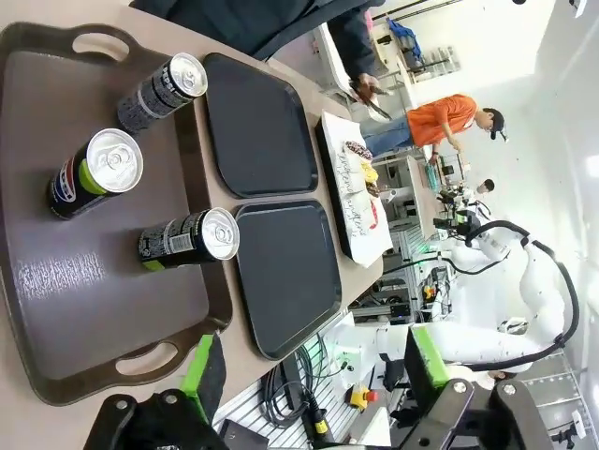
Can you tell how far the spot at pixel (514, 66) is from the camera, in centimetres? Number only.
303
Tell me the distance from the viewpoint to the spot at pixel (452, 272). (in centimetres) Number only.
269
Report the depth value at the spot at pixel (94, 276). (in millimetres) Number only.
307
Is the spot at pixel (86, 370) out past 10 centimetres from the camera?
yes
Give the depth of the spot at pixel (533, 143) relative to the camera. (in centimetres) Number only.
326
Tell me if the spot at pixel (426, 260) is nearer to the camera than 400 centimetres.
yes
